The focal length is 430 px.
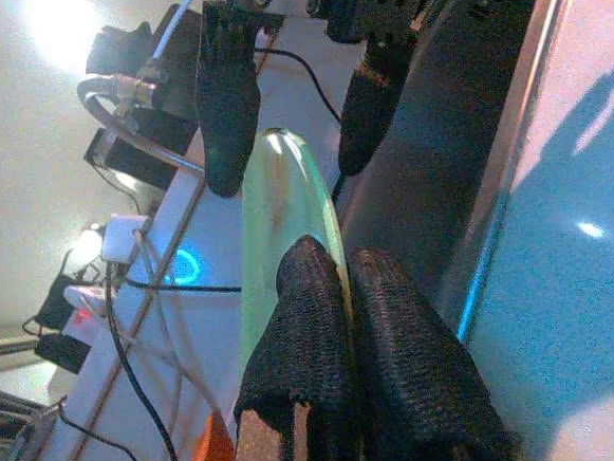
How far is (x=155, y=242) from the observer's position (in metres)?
0.566

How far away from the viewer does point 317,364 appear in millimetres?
62

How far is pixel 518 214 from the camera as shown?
0.550 feet

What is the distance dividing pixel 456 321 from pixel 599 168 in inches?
3.01

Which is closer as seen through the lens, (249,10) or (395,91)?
(249,10)

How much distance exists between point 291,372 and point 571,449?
3.50 inches

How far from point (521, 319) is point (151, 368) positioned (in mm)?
512

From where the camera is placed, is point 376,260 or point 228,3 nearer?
point 376,260

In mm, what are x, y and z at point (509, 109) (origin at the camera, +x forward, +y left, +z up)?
(202, -96, 57)

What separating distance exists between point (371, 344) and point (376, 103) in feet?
0.526

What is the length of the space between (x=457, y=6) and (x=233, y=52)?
0.380 metres

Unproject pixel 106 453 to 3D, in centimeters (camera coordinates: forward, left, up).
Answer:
(52.3, 24.8, -27.5)

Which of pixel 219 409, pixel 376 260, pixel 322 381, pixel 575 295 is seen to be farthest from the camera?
pixel 219 409

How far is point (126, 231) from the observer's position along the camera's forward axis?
0.543 metres

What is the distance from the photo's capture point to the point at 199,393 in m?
0.551

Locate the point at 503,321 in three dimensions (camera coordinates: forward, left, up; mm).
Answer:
(151, -69, -33)

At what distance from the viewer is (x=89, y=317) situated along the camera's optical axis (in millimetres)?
575

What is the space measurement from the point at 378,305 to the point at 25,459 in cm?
61.6

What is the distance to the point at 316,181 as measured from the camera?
0.439 ft

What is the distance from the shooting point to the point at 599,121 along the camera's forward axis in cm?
14.6

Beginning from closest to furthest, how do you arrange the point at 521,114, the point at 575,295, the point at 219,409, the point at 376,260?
the point at 376,260 < the point at 575,295 < the point at 521,114 < the point at 219,409

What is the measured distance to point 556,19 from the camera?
0.654ft
